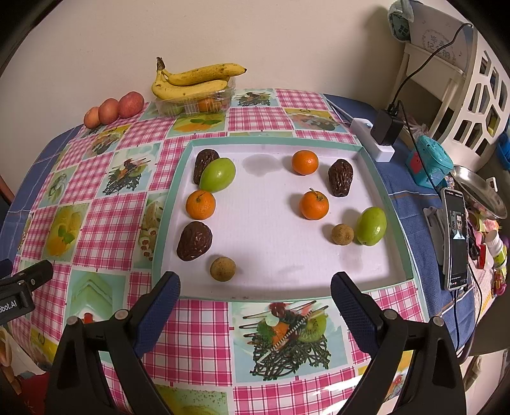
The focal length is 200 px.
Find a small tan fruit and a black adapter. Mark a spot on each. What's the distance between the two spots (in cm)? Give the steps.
Small tan fruit: pixel (342, 234), depth: about 20.4 cm
Black adapter: pixel (385, 132), depth: about 27.4 cm
Offset across the image: about 22.7 cm
Depth offset = 27.4 - 20.4 = 7.0 cm
Straight-line distance = sqrt(offset across the image^2 + depth offset^2) = sqrt(22.7^2 + 7.0^2) = 23.8 cm
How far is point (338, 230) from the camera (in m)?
0.209
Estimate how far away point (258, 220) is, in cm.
23.6
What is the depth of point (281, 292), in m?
0.193
